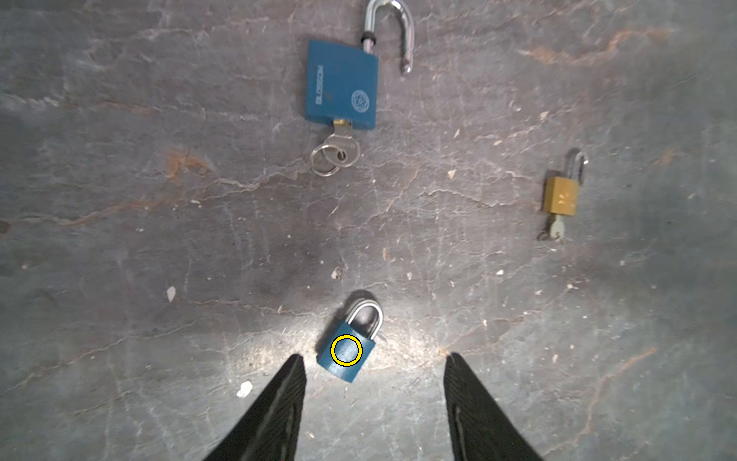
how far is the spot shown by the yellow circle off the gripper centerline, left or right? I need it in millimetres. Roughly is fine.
Approximately 14 millimetres left.
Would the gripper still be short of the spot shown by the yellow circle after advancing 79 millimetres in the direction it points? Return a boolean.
false
